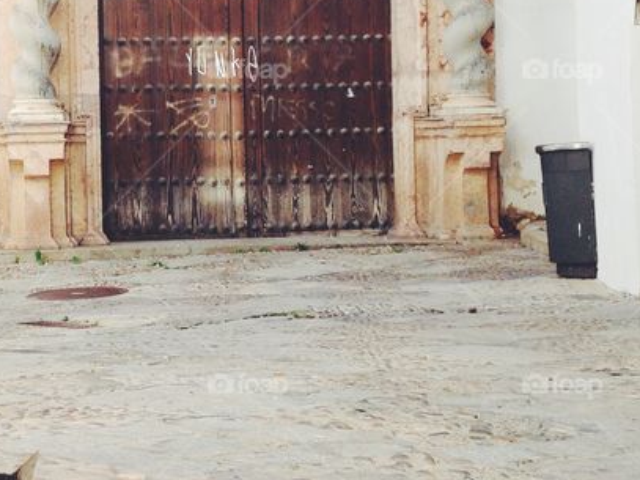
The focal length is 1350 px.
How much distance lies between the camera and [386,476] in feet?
8.72

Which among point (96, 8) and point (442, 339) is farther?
point (96, 8)

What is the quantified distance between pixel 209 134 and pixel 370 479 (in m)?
6.26

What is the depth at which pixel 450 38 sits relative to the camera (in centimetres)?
859

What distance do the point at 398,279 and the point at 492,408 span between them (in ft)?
11.0

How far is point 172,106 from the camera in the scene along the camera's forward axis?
8.67m

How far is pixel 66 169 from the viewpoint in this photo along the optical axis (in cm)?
831

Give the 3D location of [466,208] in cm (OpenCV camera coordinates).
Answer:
(91, -20, 853)

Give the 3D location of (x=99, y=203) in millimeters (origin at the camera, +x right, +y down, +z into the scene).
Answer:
(-1390, -227, 8450)

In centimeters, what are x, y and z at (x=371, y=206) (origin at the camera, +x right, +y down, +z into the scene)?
(34, -22, 895)

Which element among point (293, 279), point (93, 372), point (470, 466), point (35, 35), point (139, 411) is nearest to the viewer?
point (470, 466)

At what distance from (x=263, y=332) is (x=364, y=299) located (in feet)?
3.54

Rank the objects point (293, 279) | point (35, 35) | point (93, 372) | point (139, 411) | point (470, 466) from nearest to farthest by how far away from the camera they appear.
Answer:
1. point (470, 466)
2. point (139, 411)
3. point (93, 372)
4. point (293, 279)
5. point (35, 35)

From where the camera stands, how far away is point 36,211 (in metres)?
8.14

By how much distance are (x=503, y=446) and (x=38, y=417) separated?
3.64ft

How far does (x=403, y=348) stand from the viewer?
441cm

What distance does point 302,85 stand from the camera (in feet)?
28.9

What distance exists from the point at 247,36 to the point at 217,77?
1.09 ft

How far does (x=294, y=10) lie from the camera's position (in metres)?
8.77

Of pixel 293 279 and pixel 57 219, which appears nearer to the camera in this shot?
pixel 293 279

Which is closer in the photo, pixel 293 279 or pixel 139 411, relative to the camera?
pixel 139 411

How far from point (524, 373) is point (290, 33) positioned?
17.1ft

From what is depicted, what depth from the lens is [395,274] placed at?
6.96m
